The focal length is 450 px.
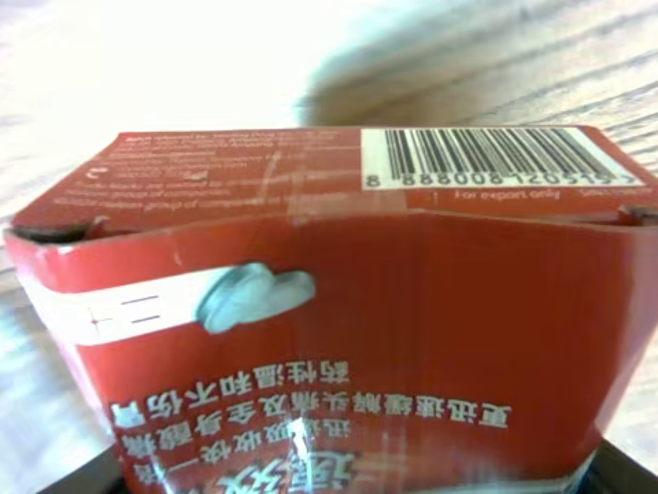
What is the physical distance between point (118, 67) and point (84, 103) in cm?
1.8

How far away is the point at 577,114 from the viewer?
134mm

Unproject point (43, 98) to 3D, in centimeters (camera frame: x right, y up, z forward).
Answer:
(-9.2, 4.8, 15.0)

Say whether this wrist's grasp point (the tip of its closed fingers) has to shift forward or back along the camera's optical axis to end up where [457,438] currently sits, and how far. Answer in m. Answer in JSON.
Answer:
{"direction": "back", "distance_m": 0.036}

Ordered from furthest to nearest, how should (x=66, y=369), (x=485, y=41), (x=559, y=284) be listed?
1. (x=66, y=369)
2. (x=485, y=41)
3. (x=559, y=284)

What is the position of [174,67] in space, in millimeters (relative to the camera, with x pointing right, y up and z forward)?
(-48, 56, 142)

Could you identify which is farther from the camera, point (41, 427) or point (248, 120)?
point (41, 427)

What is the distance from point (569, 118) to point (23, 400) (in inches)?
9.78

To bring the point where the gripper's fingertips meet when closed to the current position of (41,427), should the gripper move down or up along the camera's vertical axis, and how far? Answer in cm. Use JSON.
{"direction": "down", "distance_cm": 4.8}

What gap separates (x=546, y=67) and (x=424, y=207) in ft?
0.362

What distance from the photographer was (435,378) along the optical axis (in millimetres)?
56

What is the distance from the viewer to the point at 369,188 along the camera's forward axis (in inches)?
2.18

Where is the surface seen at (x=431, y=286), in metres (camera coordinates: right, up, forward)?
(0.012, -0.004, 0.050)

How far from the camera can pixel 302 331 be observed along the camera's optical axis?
0.181 ft

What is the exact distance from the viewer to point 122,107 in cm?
14.9

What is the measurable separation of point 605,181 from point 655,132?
0.354ft

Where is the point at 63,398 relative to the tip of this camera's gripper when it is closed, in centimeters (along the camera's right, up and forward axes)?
(-12.4, -3.3, 11.0)

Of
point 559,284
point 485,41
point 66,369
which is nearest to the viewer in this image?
point 559,284

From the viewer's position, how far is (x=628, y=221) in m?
0.048

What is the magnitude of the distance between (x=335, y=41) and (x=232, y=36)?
0.103 feet

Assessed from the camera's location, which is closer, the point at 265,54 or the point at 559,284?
the point at 559,284

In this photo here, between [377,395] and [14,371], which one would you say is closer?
[377,395]

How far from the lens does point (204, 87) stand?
14.3 centimetres

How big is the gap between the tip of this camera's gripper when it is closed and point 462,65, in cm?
10.3

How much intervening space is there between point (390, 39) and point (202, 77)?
6.0 centimetres

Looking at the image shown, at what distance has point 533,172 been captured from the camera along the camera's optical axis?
5.8 centimetres

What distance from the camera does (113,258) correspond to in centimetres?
4.9
